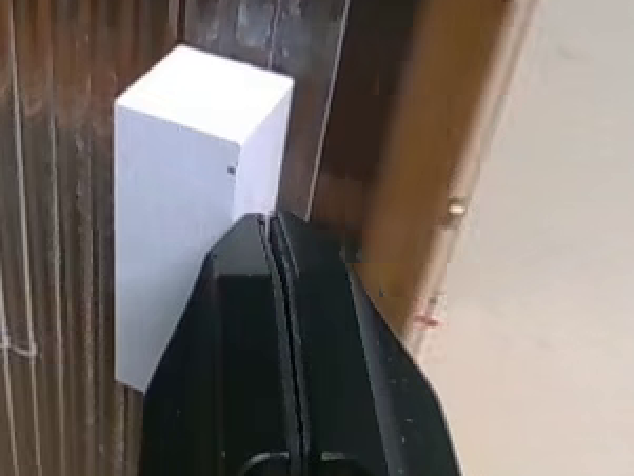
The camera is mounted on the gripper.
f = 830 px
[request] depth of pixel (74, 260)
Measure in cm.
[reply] About 12.9 cm from the camera.
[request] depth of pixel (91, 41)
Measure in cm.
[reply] About 10.7 cm from the camera.
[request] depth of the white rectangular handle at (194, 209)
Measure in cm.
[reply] About 9.7 cm from the camera.
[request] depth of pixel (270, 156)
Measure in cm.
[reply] About 10.3 cm from the camera.
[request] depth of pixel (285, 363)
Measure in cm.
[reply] About 7.7 cm from the camera.
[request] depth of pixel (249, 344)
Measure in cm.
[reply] About 7.8 cm from the camera.
